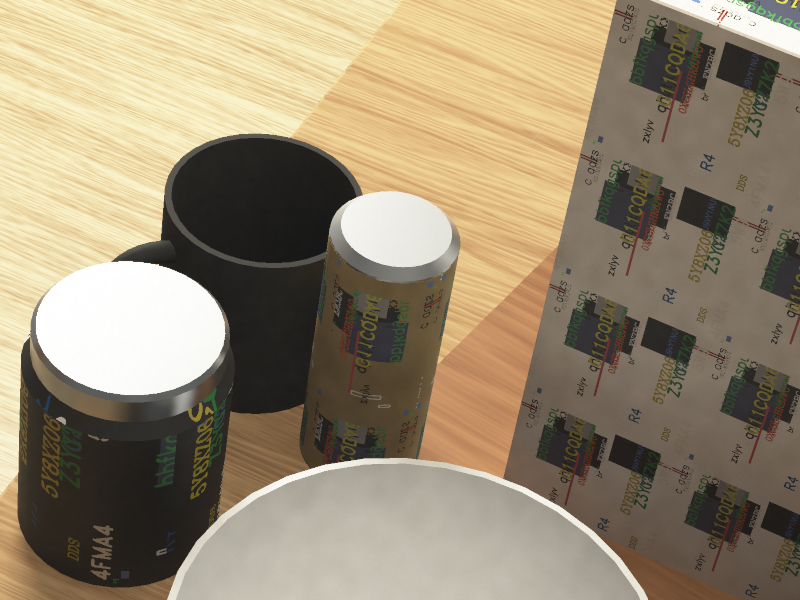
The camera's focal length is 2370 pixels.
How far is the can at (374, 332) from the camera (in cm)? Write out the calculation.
Real span ≈ 5.1 cm
Edge pixels: (316, 324), (440, 342)
Span in pixels = √((440 − 316)² + (342 − 324)²) = 125 px
Distance from the camera = focal length × real span ÷ span in pixels = 2370 × 5.1 ÷ 125 = 96.7 cm
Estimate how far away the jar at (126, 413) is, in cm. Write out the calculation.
Real span ≈ 13.3 cm
Edge pixels: (122, 586), (130, 262)
Span in pixels = √((130 − 122)² + (586 − 262)²) = 324 px
Distance from the camera = focal length × real span ÷ span in pixels = 2370 × 13.3 ÷ 324 = 97.3 cm
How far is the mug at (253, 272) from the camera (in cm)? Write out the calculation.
Real span ≈ 7.7 cm
Edge pixels: (147, 243), (320, 291)
Span in pixels = √((320 − 147)² + (291 − 243)²) = 180 px
Distance from the camera = focal length × real span ÷ span in pixels = 2370 × 7.7 ÷ 180 = 101.4 cm
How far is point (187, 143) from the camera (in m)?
2.149
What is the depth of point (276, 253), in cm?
109.7
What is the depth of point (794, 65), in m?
0.834
